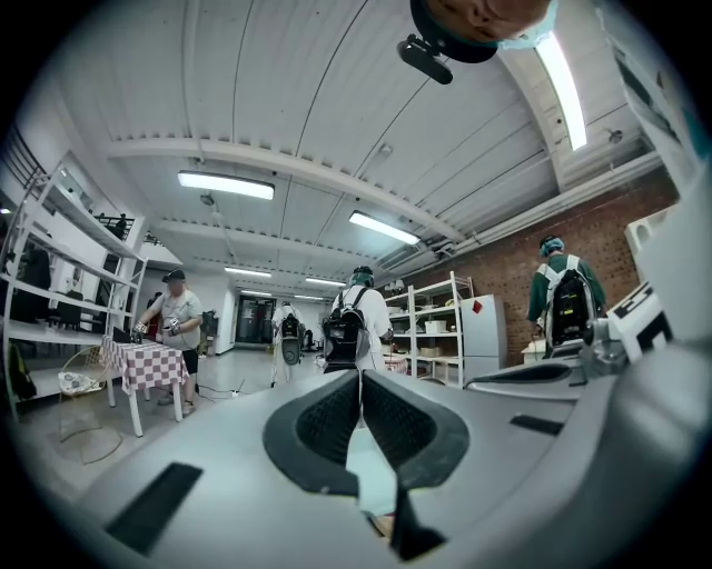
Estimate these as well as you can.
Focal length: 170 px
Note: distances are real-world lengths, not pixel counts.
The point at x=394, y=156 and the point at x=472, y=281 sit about 2.52 m from each other.
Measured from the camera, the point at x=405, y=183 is 1.96 m away.
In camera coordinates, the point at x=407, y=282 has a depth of 4.22 m.
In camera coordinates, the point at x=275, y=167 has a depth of 1.47 m.
